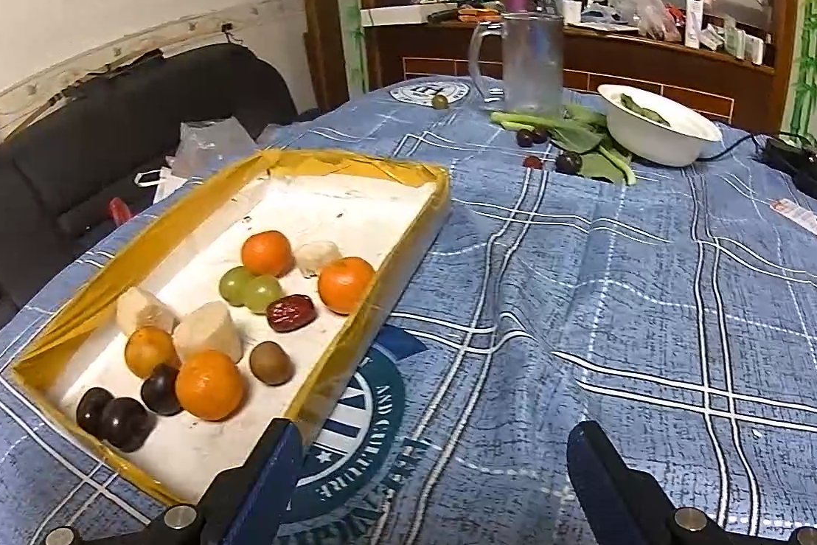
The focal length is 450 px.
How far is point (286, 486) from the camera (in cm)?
9.4
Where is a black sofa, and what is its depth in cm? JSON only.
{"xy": [94, 151], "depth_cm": 80.9}
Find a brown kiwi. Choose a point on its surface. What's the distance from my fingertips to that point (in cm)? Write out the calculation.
Where the fingertips would meet: at (435, 429), depth ≈ 12.9 cm
Brown kiwi: at (270, 363), depth ≈ 21.6 cm
Ahead = object depth - fingertip depth = 21.6 - 12.9 = 8.7 cm
Right of the fingertips ≈ -8.2 cm
Down from the fingertips ≈ -0.7 cm
Distance = sqrt(ahead^2 + right^2 + down^2) = sqrt(8.7^2 + (-8.2)^2 + (-0.7)^2) = 12.0 cm
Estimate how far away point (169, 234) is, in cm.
30.0
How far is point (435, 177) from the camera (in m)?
0.341
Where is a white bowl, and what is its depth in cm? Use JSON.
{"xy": [658, 133], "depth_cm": 38.9}
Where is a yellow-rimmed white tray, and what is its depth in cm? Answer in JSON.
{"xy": [366, 169], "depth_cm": 36.3}
